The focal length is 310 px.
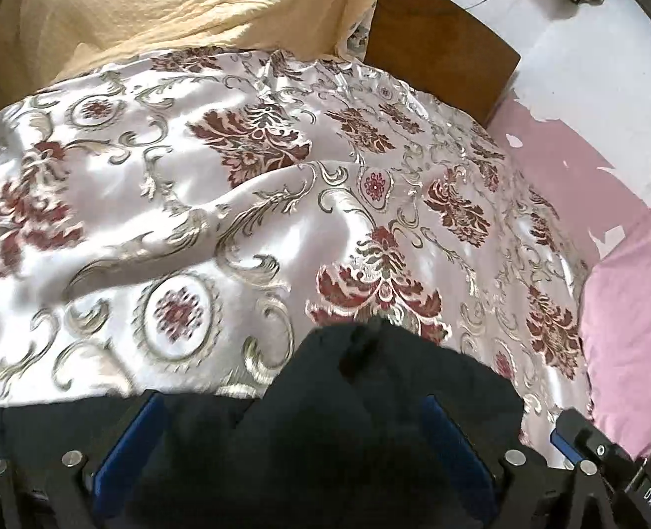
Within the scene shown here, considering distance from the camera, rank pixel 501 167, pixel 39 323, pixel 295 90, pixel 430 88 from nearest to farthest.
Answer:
pixel 39 323 → pixel 295 90 → pixel 501 167 → pixel 430 88

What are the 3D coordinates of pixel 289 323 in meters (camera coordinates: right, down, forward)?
(-0.029, 0.047, 0.244)

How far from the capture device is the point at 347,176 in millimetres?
377

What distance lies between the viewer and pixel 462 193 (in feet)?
1.790

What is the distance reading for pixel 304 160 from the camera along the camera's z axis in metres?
0.361

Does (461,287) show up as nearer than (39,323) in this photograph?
No

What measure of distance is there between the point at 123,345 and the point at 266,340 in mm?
106

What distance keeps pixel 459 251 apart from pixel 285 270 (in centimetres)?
27.7

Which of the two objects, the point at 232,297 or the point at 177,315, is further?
the point at 232,297

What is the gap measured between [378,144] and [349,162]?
7.76 inches

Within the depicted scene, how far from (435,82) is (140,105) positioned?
4.058 feet

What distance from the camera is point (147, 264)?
0.198 meters

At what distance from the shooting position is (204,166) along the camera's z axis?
0.923ft

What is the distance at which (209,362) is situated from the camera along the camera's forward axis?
7.33 inches

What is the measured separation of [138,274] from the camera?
7.61 inches

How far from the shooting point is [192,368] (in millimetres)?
177

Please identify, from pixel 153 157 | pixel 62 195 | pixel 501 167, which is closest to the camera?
pixel 62 195

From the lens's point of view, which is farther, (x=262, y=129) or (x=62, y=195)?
(x=262, y=129)

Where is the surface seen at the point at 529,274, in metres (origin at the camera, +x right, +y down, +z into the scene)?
(0.420, 0.005, 0.529)

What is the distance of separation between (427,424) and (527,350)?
1.311ft

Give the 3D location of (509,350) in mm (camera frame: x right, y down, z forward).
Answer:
(260, 109, 359)

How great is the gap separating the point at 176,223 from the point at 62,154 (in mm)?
145

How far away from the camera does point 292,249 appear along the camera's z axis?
11.28 inches
